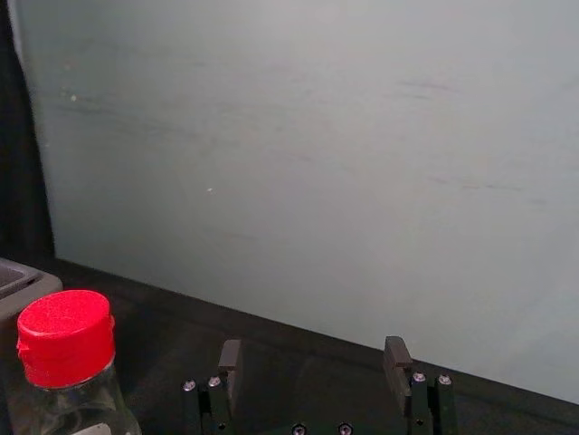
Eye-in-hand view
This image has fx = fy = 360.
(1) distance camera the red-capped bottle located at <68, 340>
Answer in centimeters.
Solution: From where the picture was taken, the red-capped bottle located at <68, 340> is about 11.8 cm away.
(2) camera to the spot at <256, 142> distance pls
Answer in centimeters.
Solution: Seen from the camera, the spot at <256, 142> lies at a depth of 66.3 cm.
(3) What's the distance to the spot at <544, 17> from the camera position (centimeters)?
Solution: Seen from the camera, the spot at <544, 17> lies at a depth of 48.9 cm.
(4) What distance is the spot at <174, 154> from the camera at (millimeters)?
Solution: The spot at <174, 154> appears at a camera distance of 719 mm.
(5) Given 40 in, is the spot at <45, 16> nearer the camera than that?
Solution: Yes.
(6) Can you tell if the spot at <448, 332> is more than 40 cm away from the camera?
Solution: Yes.
